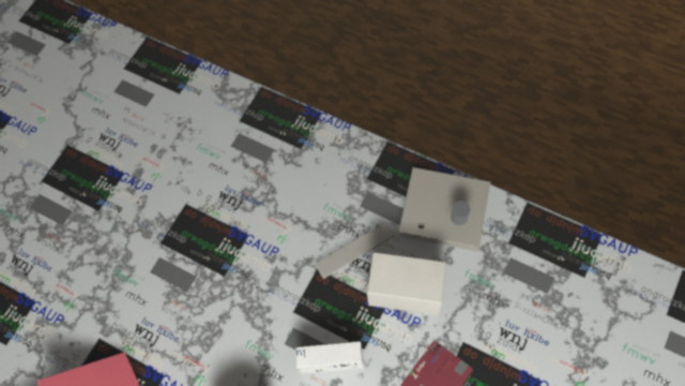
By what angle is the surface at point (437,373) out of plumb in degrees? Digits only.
90
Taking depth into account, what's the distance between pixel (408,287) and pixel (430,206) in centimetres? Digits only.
12
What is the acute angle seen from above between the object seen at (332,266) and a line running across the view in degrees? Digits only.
31
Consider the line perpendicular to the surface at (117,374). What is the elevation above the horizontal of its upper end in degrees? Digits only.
52
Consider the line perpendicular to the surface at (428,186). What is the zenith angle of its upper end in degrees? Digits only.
0
